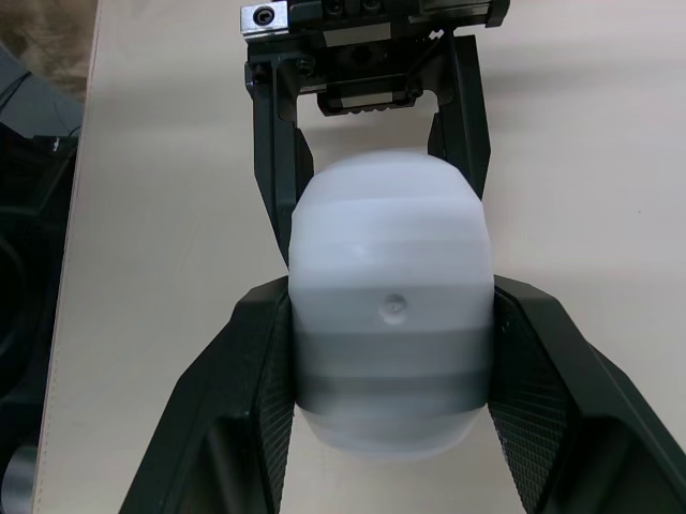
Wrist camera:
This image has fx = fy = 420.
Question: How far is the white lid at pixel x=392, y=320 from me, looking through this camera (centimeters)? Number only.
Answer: 7.5

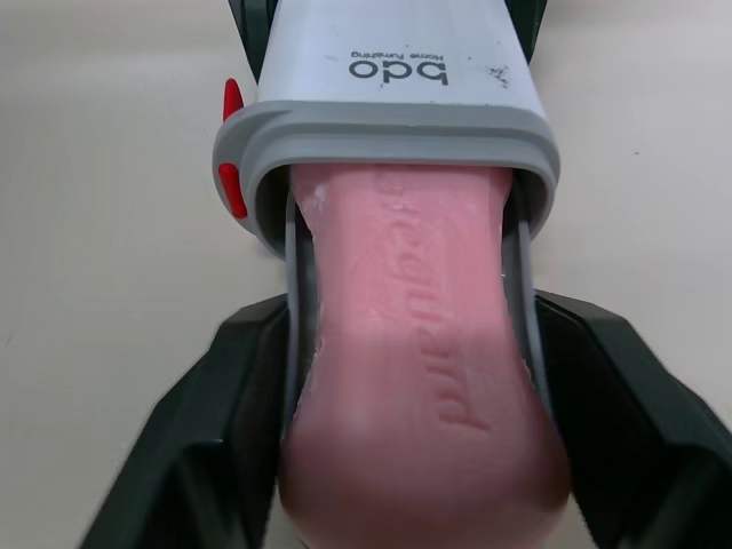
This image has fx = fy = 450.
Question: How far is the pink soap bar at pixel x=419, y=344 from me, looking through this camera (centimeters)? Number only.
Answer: 7.1

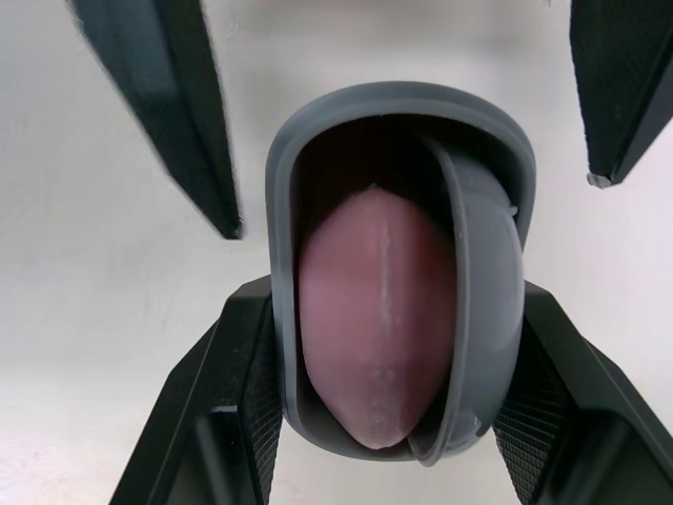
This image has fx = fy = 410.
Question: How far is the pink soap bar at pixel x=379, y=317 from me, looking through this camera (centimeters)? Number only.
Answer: 5.7

